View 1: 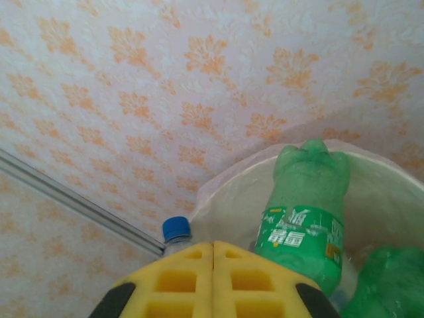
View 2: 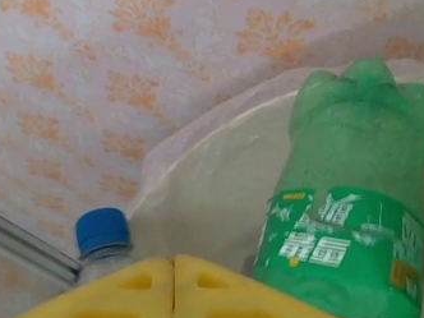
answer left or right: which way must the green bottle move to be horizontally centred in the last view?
left
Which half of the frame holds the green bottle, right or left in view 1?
right
